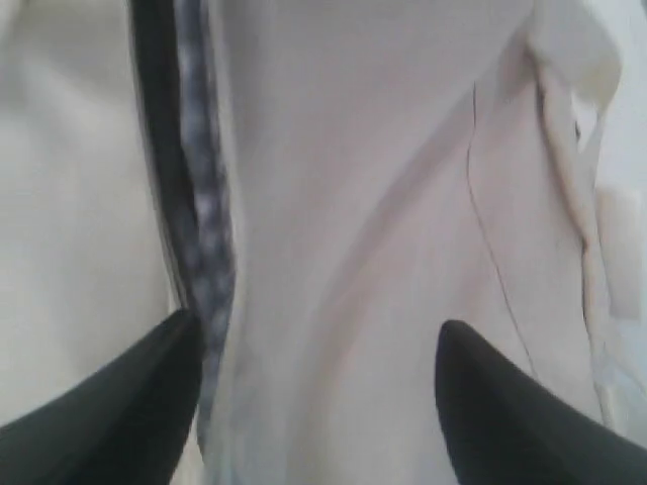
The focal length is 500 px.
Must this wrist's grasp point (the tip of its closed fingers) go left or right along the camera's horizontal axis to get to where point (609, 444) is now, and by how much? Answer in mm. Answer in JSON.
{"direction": "right", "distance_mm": 42}

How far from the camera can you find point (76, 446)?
0.211 feet

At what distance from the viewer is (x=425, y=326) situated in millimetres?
277

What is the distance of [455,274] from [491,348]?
196 millimetres

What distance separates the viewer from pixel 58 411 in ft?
0.24

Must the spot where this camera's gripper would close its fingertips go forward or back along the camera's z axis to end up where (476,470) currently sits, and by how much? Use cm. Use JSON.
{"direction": "back", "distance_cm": 2.5}

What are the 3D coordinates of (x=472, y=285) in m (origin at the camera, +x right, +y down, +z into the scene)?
(0.089, 0.039, 0.295)

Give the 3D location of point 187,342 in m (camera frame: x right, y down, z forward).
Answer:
(-0.028, 0.025, 0.104)

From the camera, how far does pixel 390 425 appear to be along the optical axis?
10.03 inches

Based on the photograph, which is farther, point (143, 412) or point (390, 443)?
point (390, 443)

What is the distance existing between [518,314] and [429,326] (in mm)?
59

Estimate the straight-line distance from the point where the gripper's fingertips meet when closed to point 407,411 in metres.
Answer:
0.16

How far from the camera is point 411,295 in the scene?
279 mm

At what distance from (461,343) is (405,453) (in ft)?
0.58

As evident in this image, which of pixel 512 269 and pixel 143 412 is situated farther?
pixel 512 269

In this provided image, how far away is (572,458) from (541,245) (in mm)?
264

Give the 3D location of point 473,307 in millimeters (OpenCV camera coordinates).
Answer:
(88, 51, 291)

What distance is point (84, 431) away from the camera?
68mm

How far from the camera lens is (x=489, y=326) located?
0.29 meters

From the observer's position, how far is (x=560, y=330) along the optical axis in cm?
29.2

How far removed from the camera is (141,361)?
0.09 metres

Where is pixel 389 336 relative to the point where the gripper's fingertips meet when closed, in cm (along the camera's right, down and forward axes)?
(3.7, 3.1, 14.8)

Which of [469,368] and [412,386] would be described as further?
[412,386]

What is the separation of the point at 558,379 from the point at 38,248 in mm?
273

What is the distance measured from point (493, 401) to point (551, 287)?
0.24 metres
